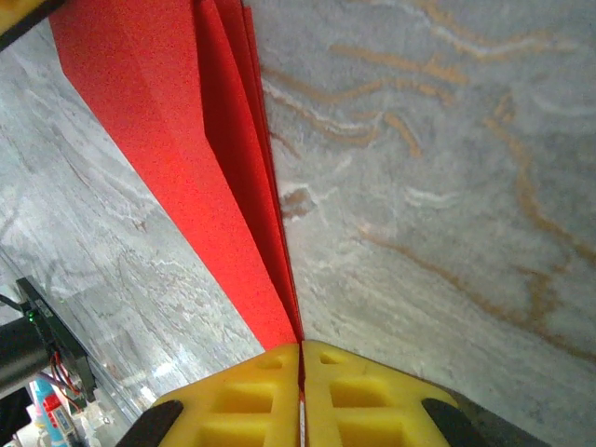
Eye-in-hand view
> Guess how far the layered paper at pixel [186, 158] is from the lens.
10.3 centimeters.
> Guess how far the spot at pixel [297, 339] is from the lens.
9.3 centimeters.
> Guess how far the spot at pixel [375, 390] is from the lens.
7.1 centimeters.
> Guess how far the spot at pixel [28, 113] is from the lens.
19.4 centimeters.
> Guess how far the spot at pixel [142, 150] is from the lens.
11.9 centimeters.
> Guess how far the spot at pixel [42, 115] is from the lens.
17.8 centimeters.
